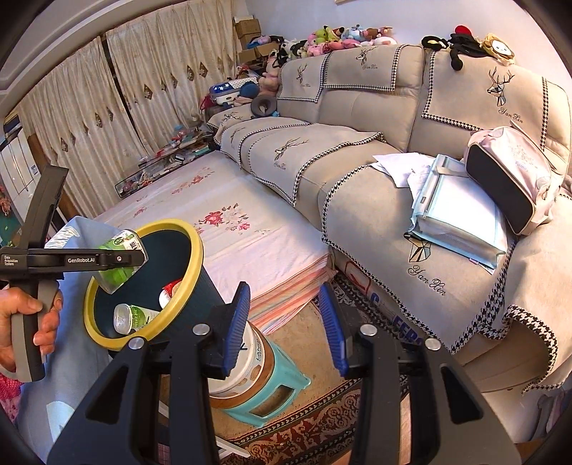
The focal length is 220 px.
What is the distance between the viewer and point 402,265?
0.484 meters

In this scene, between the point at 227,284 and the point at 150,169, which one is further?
the point at 150,169

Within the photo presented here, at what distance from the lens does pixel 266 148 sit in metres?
1.122

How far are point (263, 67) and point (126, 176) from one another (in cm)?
208.2

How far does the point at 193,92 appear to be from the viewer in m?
2.094

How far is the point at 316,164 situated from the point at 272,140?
0.451 m

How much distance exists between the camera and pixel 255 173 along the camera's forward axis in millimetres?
1282

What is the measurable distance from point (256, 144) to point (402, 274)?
3.563 feet

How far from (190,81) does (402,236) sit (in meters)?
2.763

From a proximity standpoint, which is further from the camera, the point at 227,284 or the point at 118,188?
the point at 118,188

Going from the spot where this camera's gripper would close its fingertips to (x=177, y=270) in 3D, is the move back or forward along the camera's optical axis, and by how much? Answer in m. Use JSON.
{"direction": "forward", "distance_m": 0.258}

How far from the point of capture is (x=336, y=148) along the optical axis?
2.871 ft

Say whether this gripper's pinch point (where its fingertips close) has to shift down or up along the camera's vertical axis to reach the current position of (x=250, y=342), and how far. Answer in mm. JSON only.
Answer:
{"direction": "down", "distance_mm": 189}

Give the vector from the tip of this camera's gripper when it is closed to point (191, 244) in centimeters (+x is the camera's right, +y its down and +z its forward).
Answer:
(-13.3, -2.2, 16.3)

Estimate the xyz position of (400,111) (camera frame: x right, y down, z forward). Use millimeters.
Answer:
(573, -602, 850)

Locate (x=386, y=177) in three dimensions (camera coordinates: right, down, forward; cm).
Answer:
(33.3, -18.4, 64.0)

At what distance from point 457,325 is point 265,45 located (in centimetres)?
257.3

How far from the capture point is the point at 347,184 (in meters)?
0.685

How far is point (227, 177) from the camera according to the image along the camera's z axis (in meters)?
1.614

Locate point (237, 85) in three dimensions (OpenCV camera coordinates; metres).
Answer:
(-0.462, -1.479, 1.797)

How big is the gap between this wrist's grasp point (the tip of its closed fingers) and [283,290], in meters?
0.713

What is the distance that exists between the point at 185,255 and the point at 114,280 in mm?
167

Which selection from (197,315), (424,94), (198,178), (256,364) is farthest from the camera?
(198,178)

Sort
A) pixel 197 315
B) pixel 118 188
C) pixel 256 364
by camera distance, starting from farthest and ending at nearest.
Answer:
pixel 118 188, pixel 256 364, pixel 197 315

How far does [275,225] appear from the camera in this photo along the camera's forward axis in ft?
3.397

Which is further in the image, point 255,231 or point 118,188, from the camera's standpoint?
point 118,188

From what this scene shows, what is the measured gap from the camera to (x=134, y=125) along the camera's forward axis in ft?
6.594
